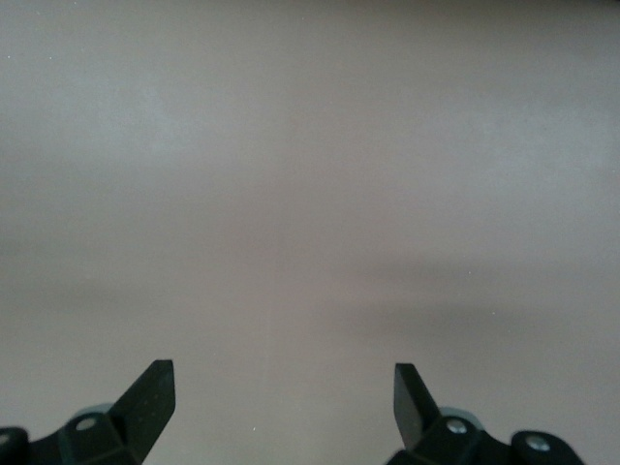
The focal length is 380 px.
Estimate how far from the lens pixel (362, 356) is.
0.594 m
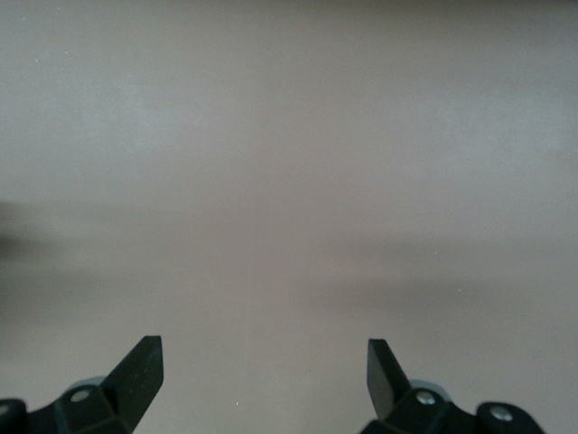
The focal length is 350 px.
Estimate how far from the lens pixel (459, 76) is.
0.531 m
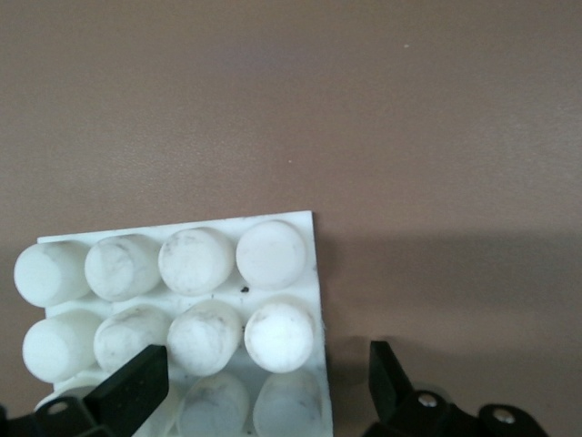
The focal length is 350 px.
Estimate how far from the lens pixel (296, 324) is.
0.135 m
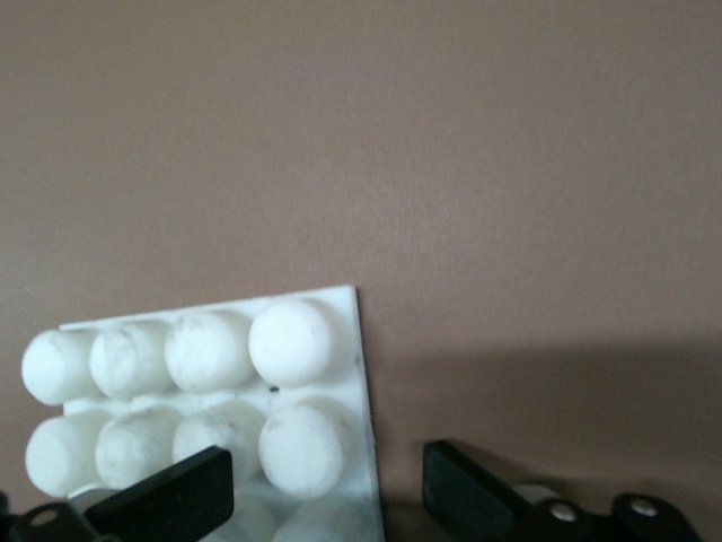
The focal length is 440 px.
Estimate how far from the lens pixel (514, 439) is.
0.131 m
